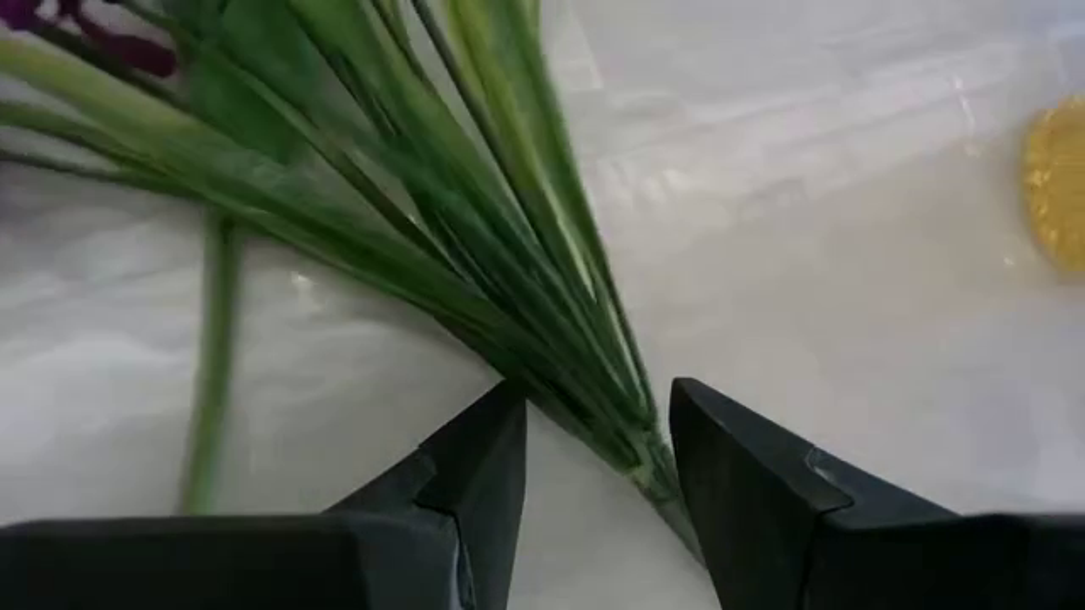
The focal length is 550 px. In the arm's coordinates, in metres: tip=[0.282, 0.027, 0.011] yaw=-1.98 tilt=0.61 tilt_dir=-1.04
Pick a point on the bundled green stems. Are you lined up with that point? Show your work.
Bundled green stems: pixel (560, 331)
Where the gripper would land, going straight down: (581, 404)
Gap right in the picture ≈ -0.006 m
Gap up in the picture ≈ 0.015 m
Picture right, in the arm's axes = (cos(yaw), sin(yaw)) = (cos(-1.98), sin(-1.98)) = (-0.398, -0.917)
Picture up, in the arm's axes = (-sin(yaw), cos(yaw)) = (0.917, -0.398)
Move = gap right × picture right + gap up × picture up = -0.006 × (-0.398, -0.917) + 0.015 × (0.917, -0.398) = (0.016, 0.000) m
New position = tip + move = (0.282, 0.027) + (0.016, 0.000) = (0.298, 0.027) m
Length of the move = √(0.016² + 0.000²) = 0.016 m
Lined up (within 0.02 m)? 0.016 < 0.02, so yes
